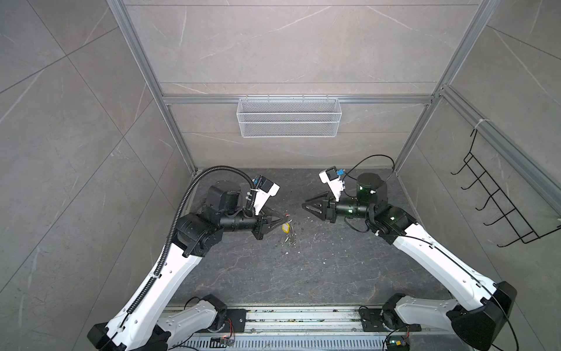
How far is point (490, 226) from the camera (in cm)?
70.6
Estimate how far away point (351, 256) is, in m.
0.905
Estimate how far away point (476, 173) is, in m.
0.768
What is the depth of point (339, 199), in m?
0.596
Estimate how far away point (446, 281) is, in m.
0.444
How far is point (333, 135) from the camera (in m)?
0.966
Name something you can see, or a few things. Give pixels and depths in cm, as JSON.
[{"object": "white wire mesh basket", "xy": [302, 120], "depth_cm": 90.0}, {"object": "black wire hook rack", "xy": [508, 210], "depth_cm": 66.1}, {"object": "aluminium frame profiles", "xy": [445, 92], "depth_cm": 87.3}]
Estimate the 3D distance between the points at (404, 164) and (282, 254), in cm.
86.7
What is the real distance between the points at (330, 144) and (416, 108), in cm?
42.2
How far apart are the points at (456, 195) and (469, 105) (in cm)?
34.2
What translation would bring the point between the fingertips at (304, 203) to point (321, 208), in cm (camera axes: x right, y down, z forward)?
4.5, 1.0, -4.9
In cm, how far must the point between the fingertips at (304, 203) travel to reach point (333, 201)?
11.0
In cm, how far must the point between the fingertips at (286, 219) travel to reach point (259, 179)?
15.5
